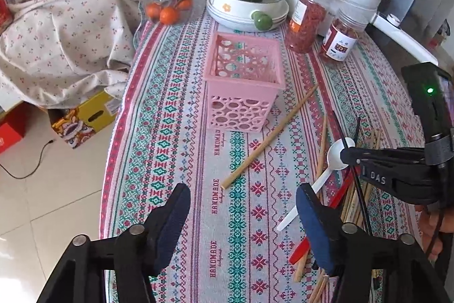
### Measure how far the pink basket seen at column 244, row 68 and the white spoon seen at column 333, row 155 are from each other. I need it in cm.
~16.6 cm

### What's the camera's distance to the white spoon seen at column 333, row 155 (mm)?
~268 mm

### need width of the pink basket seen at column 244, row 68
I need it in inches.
~2.9 in

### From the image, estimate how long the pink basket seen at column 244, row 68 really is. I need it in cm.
~11.7 cm

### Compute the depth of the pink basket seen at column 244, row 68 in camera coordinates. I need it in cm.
~25.9 cm

